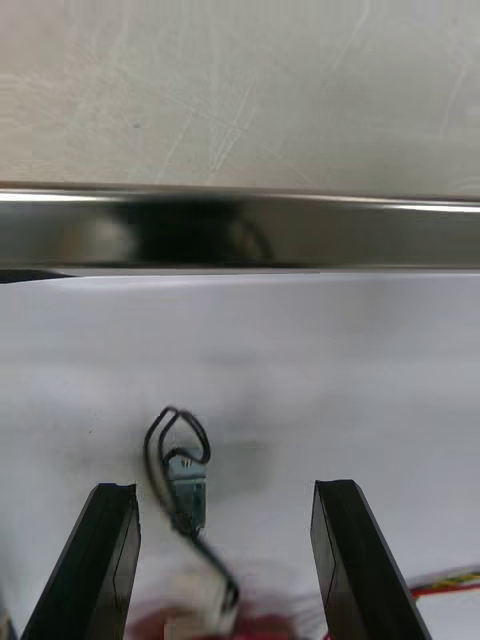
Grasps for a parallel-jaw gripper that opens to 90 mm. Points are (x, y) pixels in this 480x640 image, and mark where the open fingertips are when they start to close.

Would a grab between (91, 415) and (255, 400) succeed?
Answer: No

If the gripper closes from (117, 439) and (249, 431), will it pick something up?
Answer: No

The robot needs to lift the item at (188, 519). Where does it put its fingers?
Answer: [[128, 492], [240, 479]]

